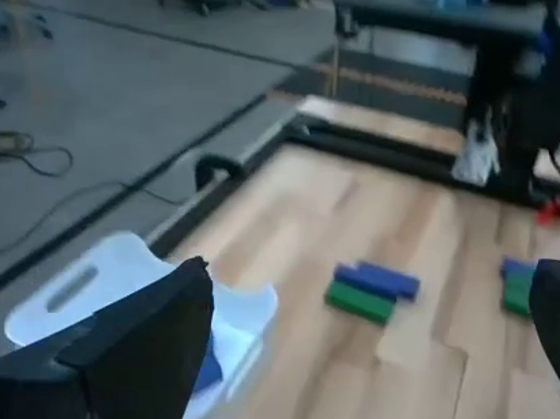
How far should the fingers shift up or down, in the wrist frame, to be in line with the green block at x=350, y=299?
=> 20.7 cm down
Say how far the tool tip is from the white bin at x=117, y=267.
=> 41.2 cm
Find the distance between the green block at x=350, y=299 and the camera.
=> 47.8 cm
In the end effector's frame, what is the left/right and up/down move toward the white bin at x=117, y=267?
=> 23.2 cm to the left and 15.9 cm down
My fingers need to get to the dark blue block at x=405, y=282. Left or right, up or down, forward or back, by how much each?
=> 6.8 cm to the right, 19.9 cm down and 34.2 cm forward
